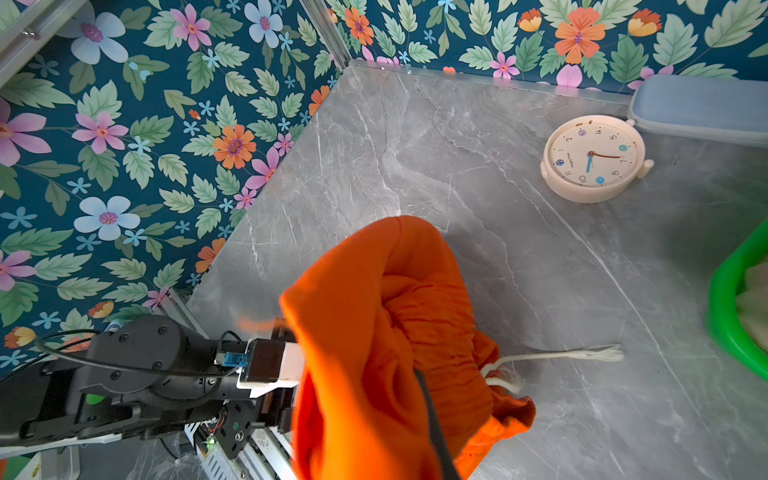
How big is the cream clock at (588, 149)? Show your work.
True size ≈ 13.1 cm
Edge pixels: (574, 119), (612, 197)
Size in the image = √((612 − 574)² + (197 − 119)²) = 87 px
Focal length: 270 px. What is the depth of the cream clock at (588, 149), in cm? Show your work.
Depth = focal length × true size / size in the image = 270 × 13.1 / 87 = 40.7 cm
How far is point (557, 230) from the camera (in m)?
0.40
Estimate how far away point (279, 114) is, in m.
0.72
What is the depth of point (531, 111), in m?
0.49
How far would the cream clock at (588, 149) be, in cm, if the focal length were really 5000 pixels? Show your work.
Depth = focal length × true size / size in the image = 5000 × 13.1 / 87 = 752.9 cm
